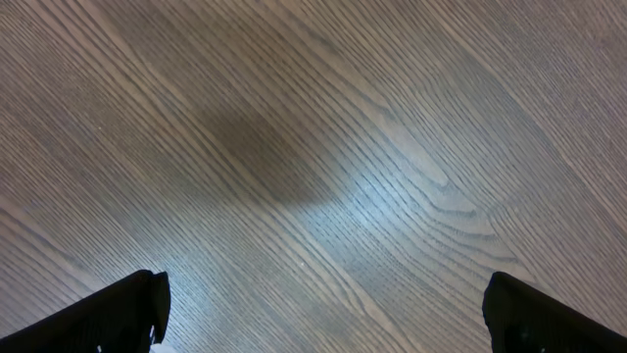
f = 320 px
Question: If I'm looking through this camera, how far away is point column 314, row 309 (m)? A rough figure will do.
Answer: That's 0.29 metres.

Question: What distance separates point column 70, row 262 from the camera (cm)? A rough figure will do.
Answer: Maybe 27 centimetres.

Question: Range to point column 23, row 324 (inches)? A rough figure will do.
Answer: That's 11 inches.

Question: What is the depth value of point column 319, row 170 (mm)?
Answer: The camera is 273 millimetres from point column 319, row 170.

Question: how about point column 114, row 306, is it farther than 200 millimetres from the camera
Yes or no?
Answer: no

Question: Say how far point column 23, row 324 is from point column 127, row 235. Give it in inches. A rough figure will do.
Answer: It's about 5 inches.

